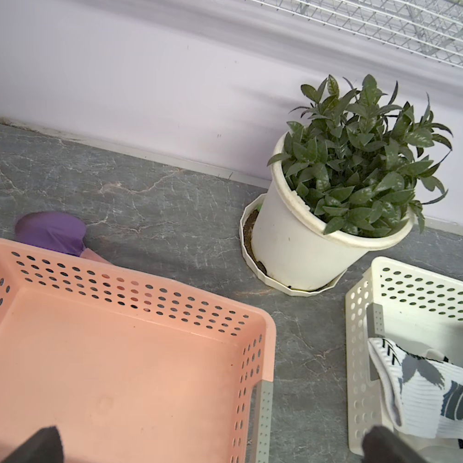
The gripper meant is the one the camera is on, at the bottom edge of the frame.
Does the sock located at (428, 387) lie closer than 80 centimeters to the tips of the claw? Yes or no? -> yes
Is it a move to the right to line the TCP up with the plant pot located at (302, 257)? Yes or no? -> yes
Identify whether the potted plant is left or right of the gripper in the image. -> right
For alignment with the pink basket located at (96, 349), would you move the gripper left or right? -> left
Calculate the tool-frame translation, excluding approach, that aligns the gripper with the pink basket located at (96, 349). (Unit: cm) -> left by 12.2, down by 14.3
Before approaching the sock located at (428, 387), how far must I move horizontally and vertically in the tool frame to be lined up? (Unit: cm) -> right by 24.3, down by 17.3
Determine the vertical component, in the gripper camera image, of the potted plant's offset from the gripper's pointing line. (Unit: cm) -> up by 3.4
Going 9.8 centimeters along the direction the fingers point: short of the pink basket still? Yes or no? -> yes
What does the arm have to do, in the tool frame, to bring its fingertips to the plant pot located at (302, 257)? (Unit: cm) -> right by 11.3, down by 6.5, forward by 26.9
